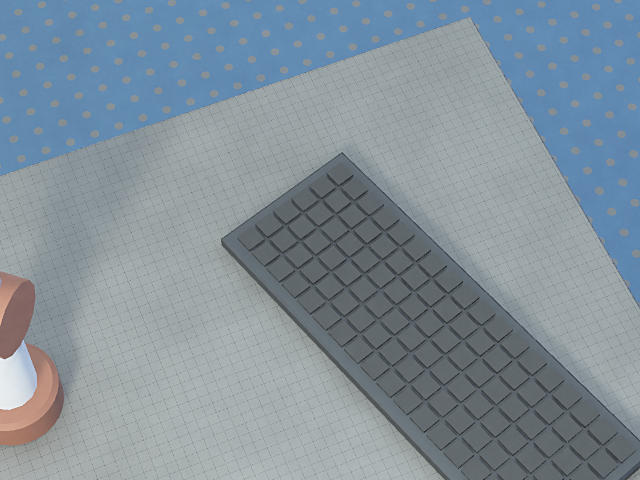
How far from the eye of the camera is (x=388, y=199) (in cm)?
130.7

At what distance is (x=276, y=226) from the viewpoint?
1.291 metres

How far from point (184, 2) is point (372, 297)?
4.030 ft

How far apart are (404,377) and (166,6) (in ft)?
4.233

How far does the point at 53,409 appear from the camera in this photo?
1205 mm

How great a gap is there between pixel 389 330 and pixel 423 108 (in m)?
0.225

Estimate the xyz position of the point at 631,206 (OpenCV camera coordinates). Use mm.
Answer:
(431, -46, 2202)

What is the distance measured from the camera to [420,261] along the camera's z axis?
127.6 cm

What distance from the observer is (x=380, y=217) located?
4.247 ft

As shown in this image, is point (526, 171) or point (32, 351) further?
point (526, 171)

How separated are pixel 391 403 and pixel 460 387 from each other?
54 millimetres

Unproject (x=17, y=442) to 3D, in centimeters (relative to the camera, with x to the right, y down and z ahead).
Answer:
(-23.0, 15.4, 120.7)

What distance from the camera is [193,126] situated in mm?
1363

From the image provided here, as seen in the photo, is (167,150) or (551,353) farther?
(167,150)

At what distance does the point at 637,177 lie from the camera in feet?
7.304

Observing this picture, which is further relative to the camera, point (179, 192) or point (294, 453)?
point (179, 192)

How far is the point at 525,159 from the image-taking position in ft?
4.402

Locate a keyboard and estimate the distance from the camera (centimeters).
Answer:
[425, 337], 124.2 centimeters
